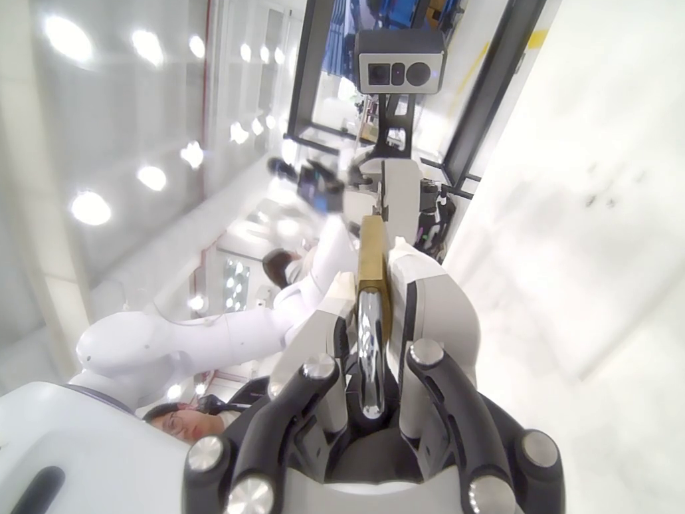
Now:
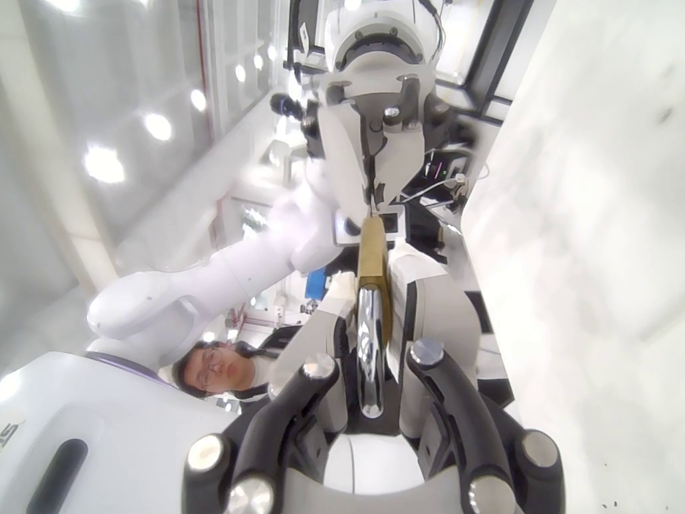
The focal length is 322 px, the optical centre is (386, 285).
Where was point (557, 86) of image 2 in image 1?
[514, 172]
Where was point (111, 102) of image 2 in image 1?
[109, 151]
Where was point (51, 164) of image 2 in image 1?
[39, 203]
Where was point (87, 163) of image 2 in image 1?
[74, 206]
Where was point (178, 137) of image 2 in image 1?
[171, 189]
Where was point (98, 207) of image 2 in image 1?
[79, 249]
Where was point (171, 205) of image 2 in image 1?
[153, 252]
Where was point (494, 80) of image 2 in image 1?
[468, 162]
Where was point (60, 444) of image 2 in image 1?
[39, 470]
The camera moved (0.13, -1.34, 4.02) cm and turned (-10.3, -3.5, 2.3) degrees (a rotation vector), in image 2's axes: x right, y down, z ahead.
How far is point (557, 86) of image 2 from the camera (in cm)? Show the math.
In image 1: (514, 172)
Lens distortion: too large to triangulate
Depth ~ 34.5 cm
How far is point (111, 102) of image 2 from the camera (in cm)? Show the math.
In image 1: (109, 151)
Lens distortion: too large to triangulate
Depth ~ 347.5 cm
